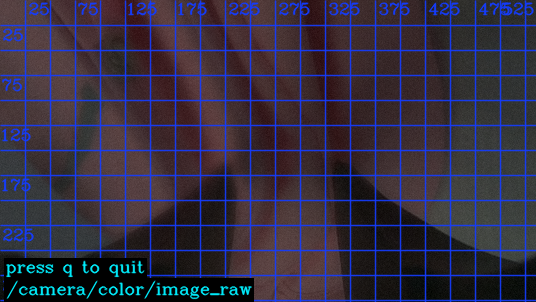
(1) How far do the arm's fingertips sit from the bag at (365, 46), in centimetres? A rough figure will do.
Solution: 5cm
